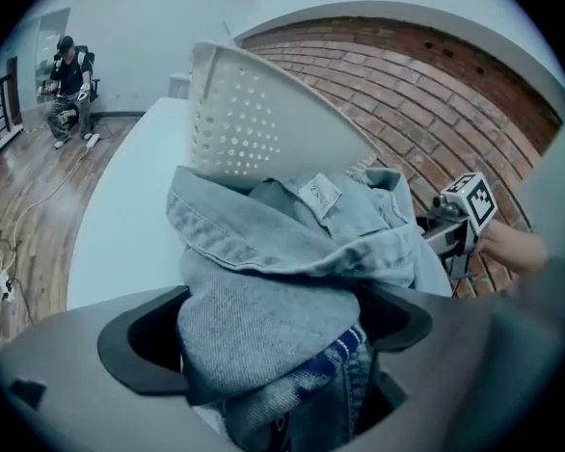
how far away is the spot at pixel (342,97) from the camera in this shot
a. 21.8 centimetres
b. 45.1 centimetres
b. 45.1 centimetres
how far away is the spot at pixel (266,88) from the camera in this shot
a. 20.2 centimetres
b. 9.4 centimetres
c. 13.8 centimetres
b. 9.4 centimetres
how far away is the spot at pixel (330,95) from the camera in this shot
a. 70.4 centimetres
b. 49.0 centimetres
b. 49.0 centimetres
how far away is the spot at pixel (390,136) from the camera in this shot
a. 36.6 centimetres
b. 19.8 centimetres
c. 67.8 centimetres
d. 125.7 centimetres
a. 36.6 centimetres
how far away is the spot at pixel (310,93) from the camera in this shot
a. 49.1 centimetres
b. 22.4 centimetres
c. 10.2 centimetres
c. 10.2 centimetres
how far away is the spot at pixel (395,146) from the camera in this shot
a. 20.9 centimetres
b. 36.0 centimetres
b. 36.0 centimetres
